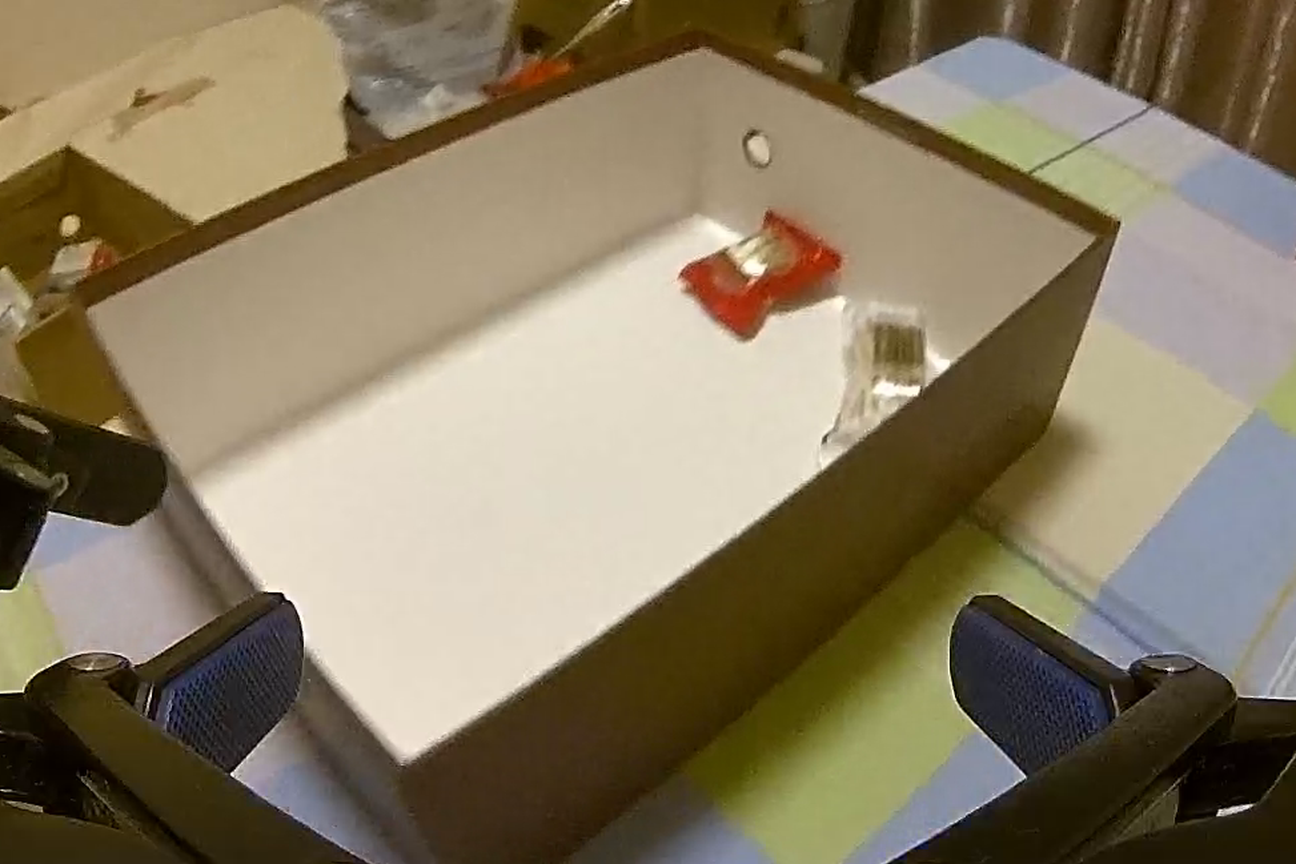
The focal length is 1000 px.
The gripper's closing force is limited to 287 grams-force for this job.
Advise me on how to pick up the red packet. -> Grip it gently across its middle and lift straight up, keeping the fingers clear of the box wall.
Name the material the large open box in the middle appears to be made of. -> Stiff cardboard or paperboard
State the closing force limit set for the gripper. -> 287 grams-force
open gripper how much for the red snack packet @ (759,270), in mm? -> approximately 45mm
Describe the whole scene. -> A large open box with a dark brown outside and a pale inside sits on a table with a pastel checked cloth, holding a red packet and a clear or silvery packet near its far right end. Two gripper fingers with blue ridged pads reach in from the lower corners. Behind the box are cardboard, crumpled plastic and other clutter, with a brown curtain at the top right.
